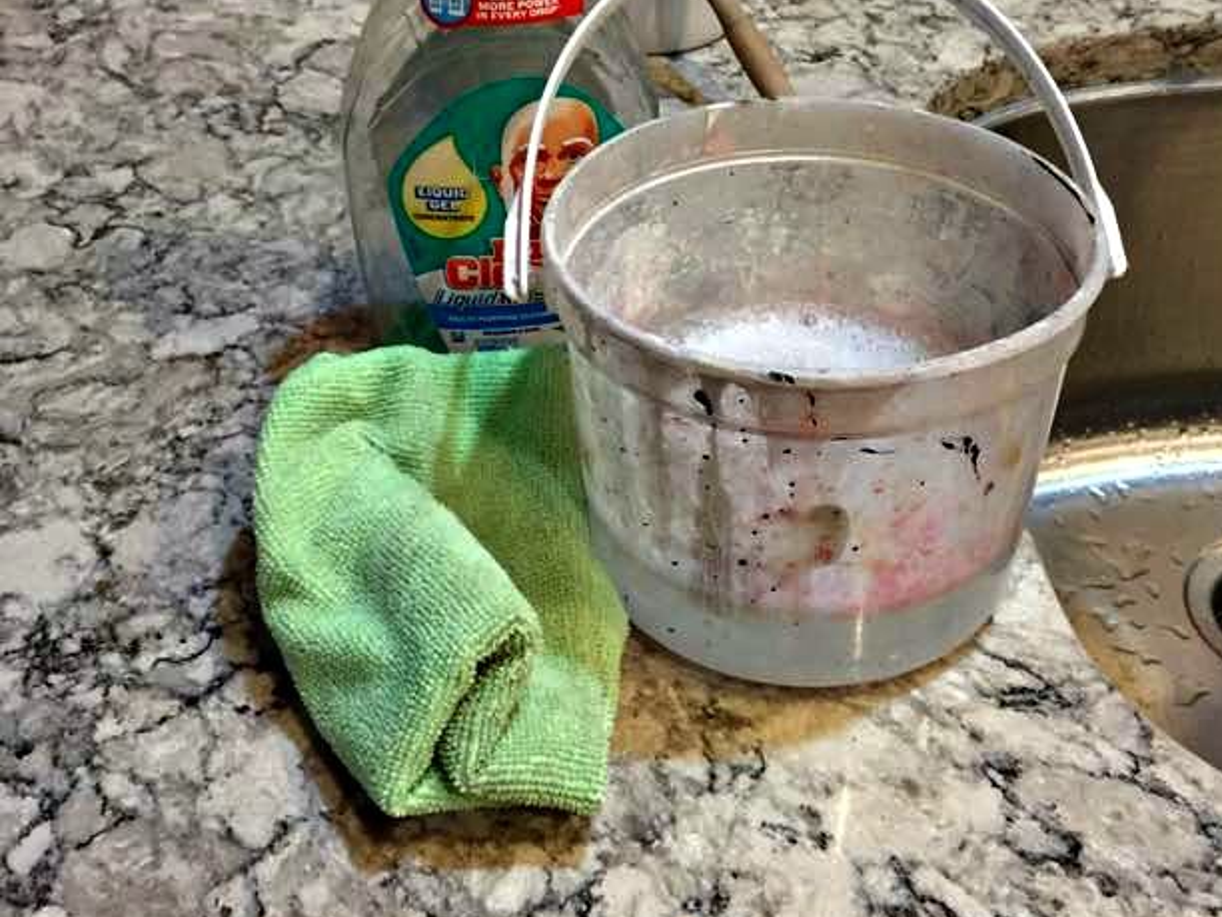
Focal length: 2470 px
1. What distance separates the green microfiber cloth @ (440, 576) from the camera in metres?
Approx. 0.767 m
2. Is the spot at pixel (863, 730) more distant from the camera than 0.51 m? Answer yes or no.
Yes
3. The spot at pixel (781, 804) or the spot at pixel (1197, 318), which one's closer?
The spot at pixel (781, 804)
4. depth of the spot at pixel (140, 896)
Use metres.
Approx. 0.743 m
